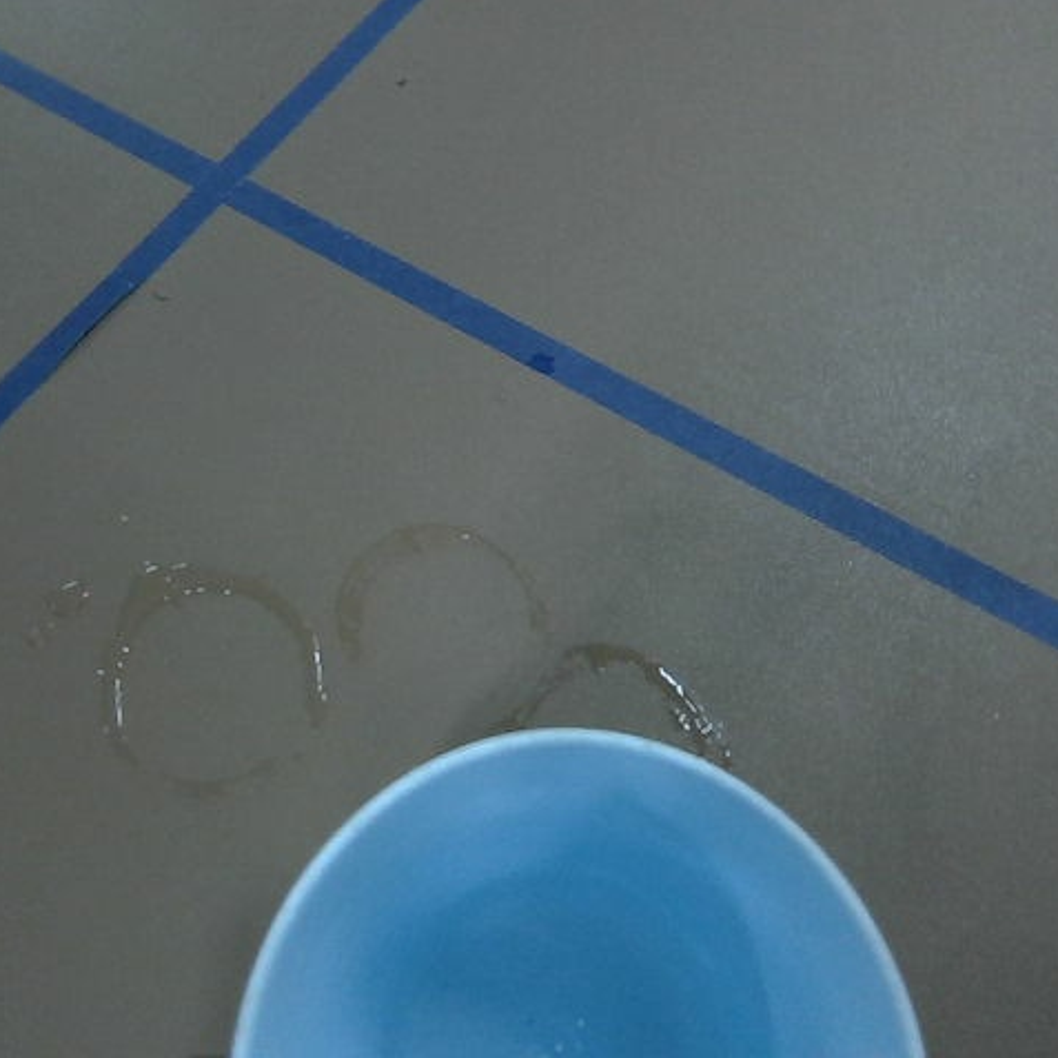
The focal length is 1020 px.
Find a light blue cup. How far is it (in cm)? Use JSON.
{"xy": [553, 892], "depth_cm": 18.3}
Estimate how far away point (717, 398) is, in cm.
24.3
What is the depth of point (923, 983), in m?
0.19
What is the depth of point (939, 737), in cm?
20.8
